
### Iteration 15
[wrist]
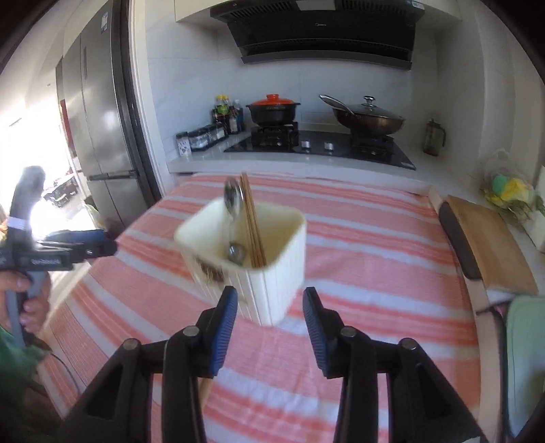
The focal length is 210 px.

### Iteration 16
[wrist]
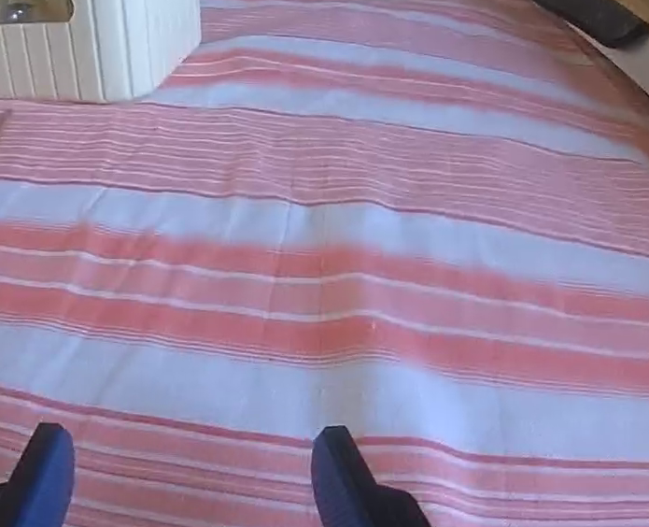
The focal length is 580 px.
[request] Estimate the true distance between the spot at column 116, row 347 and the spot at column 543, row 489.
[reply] 5.3 inches.
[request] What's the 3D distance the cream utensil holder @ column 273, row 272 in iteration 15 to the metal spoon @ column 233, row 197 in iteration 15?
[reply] 6.2 inches.
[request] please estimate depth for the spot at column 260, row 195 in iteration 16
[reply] 9.2 inches.
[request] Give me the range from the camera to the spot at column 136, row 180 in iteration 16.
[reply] 9.2 inches.
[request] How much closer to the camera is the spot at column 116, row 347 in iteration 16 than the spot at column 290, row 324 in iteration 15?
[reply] 4.9 inches.
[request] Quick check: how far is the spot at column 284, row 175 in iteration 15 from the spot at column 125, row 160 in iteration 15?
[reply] 31.5 inches.
